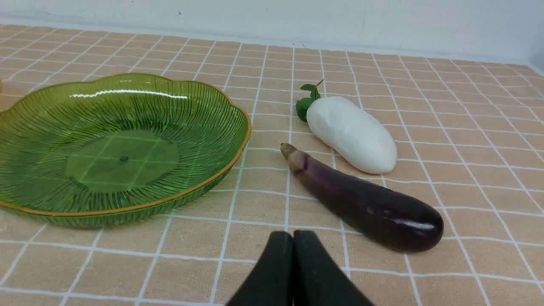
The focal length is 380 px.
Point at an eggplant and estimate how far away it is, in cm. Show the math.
Pixel: (366, 204)
Endpoints: (296, 177), (440, 240)
Size in the image = sqrt((440 - 296)**2 + (240 - 177)**2) = 157 px
Physical size ~ 13.8 cm
Distance from the camera = focal length * physical size / size in the image = 380 * 13.8 / 157 = 33.4 cm
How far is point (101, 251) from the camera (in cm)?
29.7
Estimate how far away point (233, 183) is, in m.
0.376
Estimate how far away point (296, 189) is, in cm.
37.5
